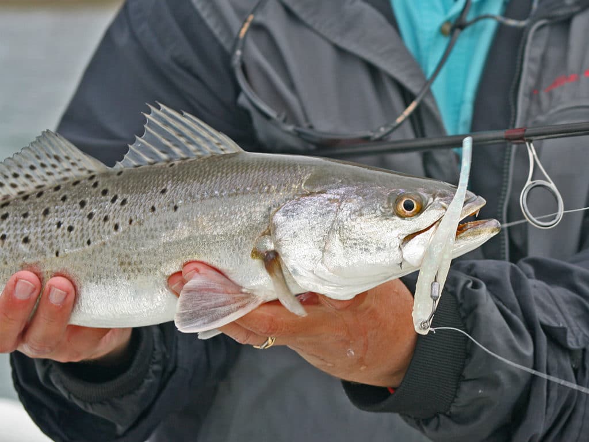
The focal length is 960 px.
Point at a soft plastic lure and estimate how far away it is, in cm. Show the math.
Pixel: (441, 251)
Opposite edges: (416, 331), (471, 138)
Span in pixels = √((471 - 416)² + (331 - 138)²) = 201 px
True span ≈ 12.0 cm
Distance from the camera = focal length × true span / span in pixels = 960 × 12.0 / 201 = 57.3 cm
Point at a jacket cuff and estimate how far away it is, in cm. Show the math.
Pixel: (423, 369)
Opposite edges: (390, 412), (461, 319)
Span in pixels = √((461 - 390)² + (412 - 319)²) = 117 px
True span ≈ 8.3 cm
Distance from the camera = focal length × true span / span in pixels = 960 × 8.3 / 117 = 68.1 cm
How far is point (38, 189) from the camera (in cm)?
69.6
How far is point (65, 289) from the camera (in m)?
0.66
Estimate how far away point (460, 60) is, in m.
0.83
